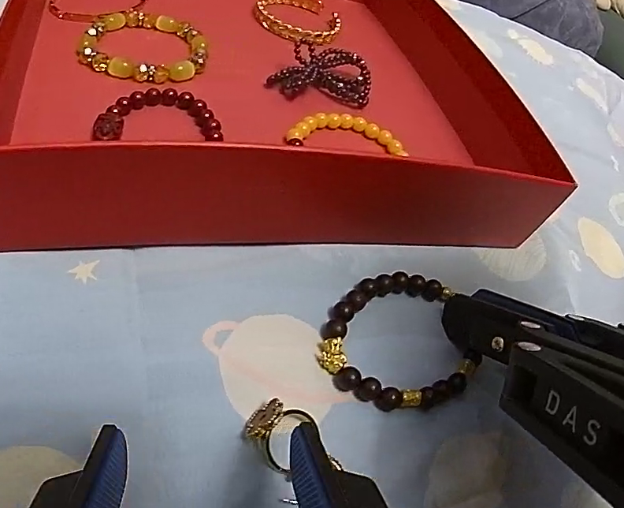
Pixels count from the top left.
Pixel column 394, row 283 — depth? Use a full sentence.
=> From the viewpoint of this photo, pixel column 394, row 283 is 18.8 cm away.
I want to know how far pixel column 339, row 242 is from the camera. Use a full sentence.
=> From the viewpoint of this photo, pixel column 339, row 242 is 19.2 cm away.
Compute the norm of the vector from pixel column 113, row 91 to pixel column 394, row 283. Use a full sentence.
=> The actual distance between pixel column 113, row 91 and pixel column 394, row 283 is close to 15.3 cm.
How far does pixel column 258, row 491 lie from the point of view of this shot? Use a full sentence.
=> In camera coordinates, pixel column 258, row 491 has a depth of 13.0 cm.
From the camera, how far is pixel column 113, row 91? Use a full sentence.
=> From the lens, pixel column 113, row 91 is about 20.7 cm away.
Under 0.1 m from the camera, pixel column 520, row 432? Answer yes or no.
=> No
